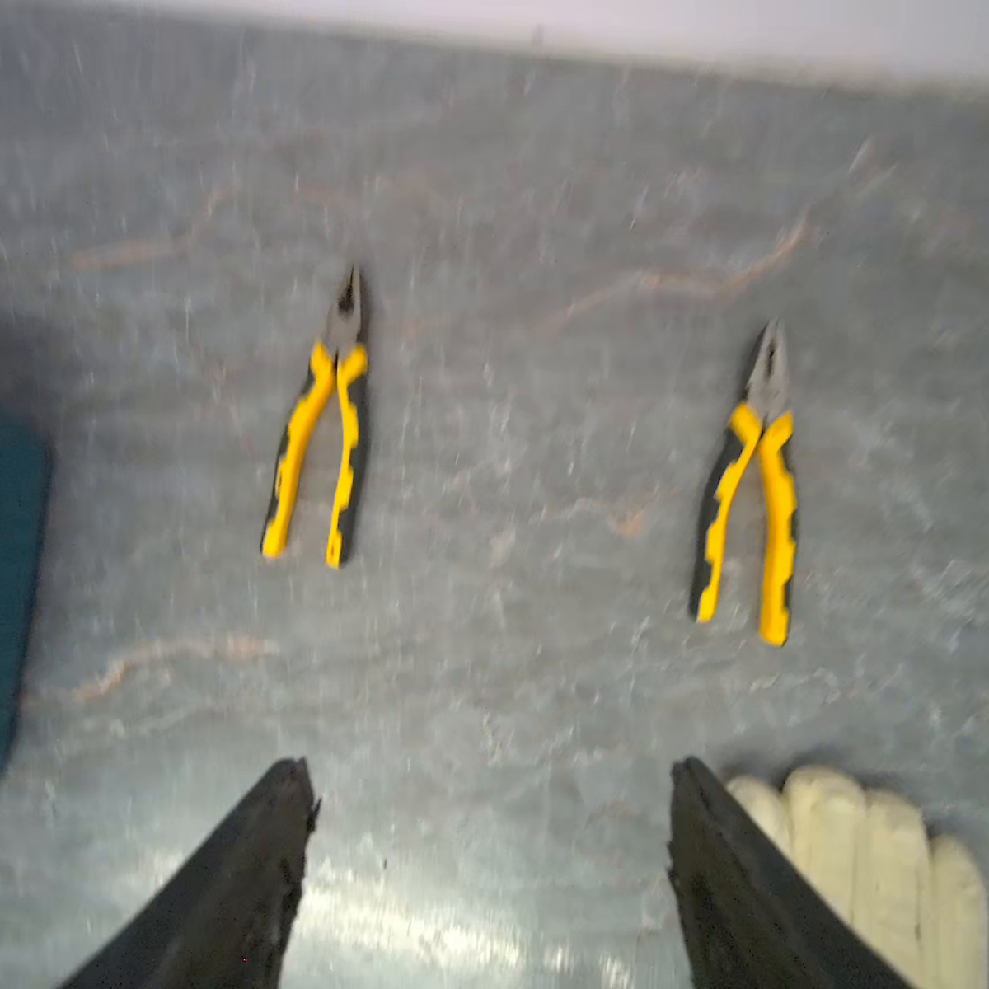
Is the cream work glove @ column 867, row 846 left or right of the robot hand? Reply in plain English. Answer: Relative to my fingers, the cream work glove @ column 867, row 846 is on my right.
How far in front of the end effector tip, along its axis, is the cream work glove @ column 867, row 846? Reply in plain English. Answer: In the gripper's forward direction, the gap from the tips to the cream work glove @ column 867, row 846 measures 11.4 cm.
